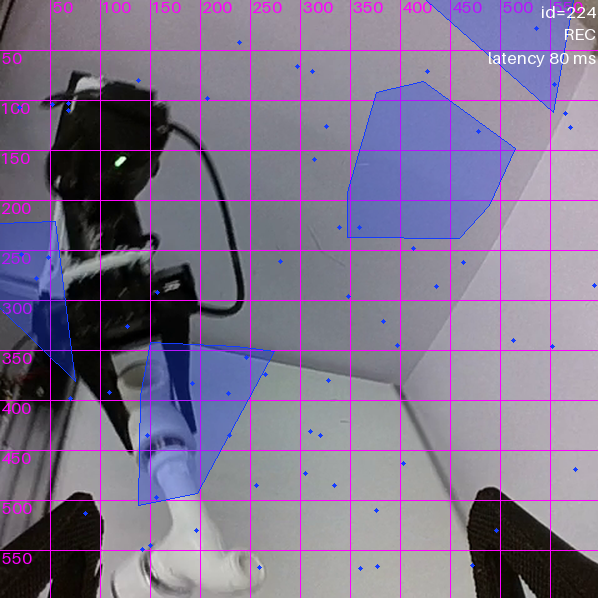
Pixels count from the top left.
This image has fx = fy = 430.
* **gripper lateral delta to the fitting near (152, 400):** Left 81 millimeters.
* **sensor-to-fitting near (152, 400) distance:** 243 millimeters.
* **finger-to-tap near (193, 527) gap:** 113 millimeters.
